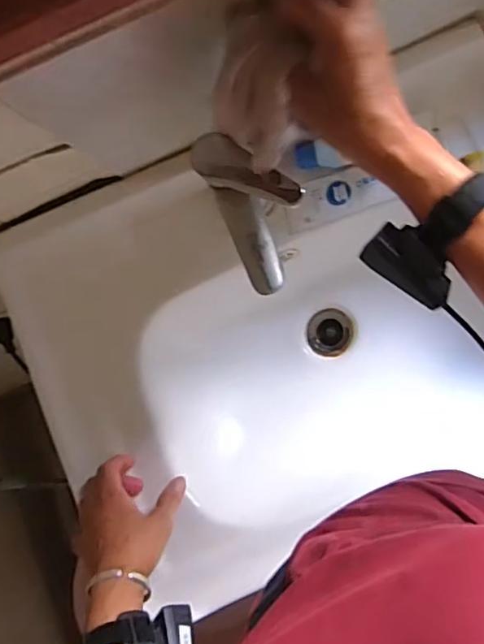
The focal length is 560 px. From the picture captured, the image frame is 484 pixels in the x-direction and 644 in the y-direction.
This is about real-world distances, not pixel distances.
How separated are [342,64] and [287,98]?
65 mm

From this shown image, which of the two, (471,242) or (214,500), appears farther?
(214,500)

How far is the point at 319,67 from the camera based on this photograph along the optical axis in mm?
364

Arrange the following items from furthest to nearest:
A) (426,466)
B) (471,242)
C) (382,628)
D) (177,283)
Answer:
(177,283) > (426,466) > (471,242) > (382,628)

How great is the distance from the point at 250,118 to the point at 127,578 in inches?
15.78

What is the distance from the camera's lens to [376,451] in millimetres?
651

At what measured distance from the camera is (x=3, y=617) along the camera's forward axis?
107.0 centimetres

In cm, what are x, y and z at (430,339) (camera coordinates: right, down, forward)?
(24.2, 2.1, 67.2)

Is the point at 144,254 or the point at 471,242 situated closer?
the point at 471,242

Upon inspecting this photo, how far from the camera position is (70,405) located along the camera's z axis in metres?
0.66

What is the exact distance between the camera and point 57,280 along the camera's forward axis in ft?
2.17

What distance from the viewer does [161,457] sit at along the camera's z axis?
0.67 m

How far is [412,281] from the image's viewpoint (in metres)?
0.38

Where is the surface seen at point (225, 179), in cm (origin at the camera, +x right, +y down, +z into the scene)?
(-0.8, -13.0, 51.7)

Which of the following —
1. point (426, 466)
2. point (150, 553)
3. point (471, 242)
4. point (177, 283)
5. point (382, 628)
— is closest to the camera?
point (382, 628)

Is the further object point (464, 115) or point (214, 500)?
point (214, 500)

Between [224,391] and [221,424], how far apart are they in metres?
0.04

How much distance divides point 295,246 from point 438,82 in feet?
0.79

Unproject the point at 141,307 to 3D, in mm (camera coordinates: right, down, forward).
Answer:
(-102, -19, 680)

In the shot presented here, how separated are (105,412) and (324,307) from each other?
0.923 ft

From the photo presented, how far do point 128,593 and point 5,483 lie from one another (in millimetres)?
684

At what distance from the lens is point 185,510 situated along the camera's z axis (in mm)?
650

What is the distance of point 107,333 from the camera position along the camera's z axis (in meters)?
0.67
